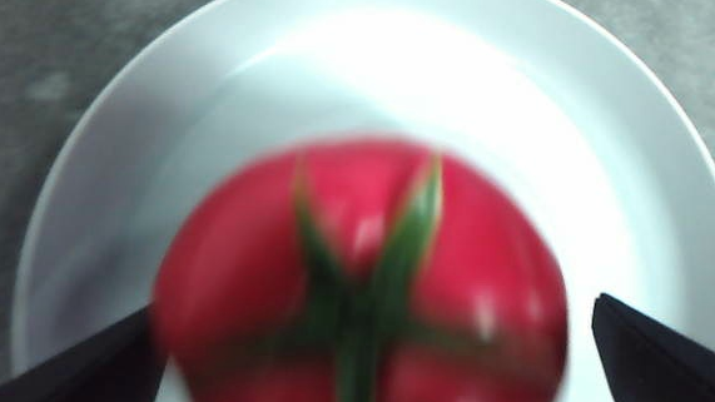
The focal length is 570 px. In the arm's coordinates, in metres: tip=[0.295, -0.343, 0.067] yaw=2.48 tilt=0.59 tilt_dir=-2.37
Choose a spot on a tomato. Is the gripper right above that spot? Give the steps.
Tomato: at (365, 314)
Spot straight below the gripper: (389, 312)
Gap right in the picture ≈ -0.007 m
Gap up in the picture ≈ 0.001 m
Picture right, in the arm's axes = (cos(yaw), sin(yaw)) = (cos(2.48), sin(2.48)) = (-0.789, 0.614)
Picture up, in the arm's axes = (-sin(yaw), cos(yaw)) = (-0.614, -0.789)
Move = gap right * picture right + gap up * picture up = -0.007 * (-0.789, 0.614) + 0.001 * (-0.614, -0.789) = (0.005, -0.005) m
New position = tip + move = (0.295, -0.343) + (0.005, -0.005) = (0.300, -0.348) m
Distance to move = sqrt(0.005^2 + (-0.005)^2) = 0.007 m
Lined up (within 0.02 m)? 0.007 < 0.02, so yes
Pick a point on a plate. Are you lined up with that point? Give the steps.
Plate: at (501, 38)
Spot straight below the gripper: (389, 312)
Gap right in the picture ≈ 0.036 m
Gap up in the picture ≈ 0.079 m
Picture right, in the arm's axes = (cos(yaw), sin(yaw)) = (cos(2.48), sin(2.48)) = (-0.789, 0.614)
Picture up, in the arm's axes = (-sin(yaw), cos(yaw)) = (-0.614, -0.789)
Move = gap right * picture right + gap up * picture up = 0.036 * (-0.789, 0.614) + 0.079 * (-0.614, -0.789) = (-0.077, -0.040) m
New position = tip + move = (0.295, -0.343) + (-0.077, -0.040) = (0.218, -0.383) m
Distance to move = sqrt((-0.077)^2 + (-0.040)^2) = 0.087 m
Lined up (within 0.02 m)? 0.087 >= 0.02, so no
